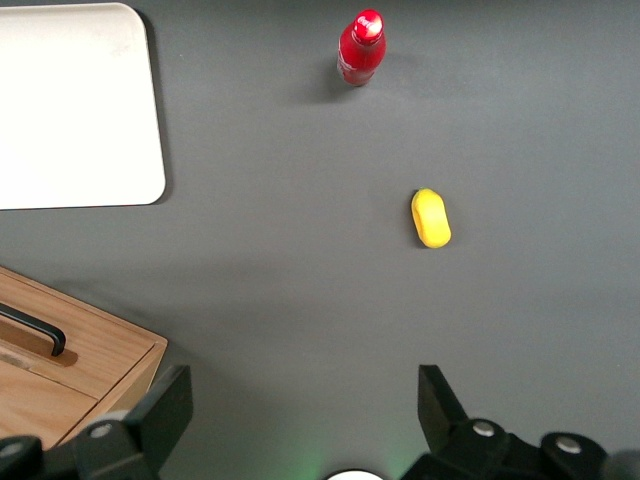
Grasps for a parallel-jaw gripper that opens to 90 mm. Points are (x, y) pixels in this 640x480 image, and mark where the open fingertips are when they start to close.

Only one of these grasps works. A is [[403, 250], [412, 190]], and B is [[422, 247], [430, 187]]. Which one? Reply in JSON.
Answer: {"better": "B", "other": "slips"}

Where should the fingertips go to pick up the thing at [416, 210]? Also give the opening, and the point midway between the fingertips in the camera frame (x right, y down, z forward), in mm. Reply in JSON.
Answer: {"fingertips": [[407, 223], [448, 212]], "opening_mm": 60, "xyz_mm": [147, -32, 550]}

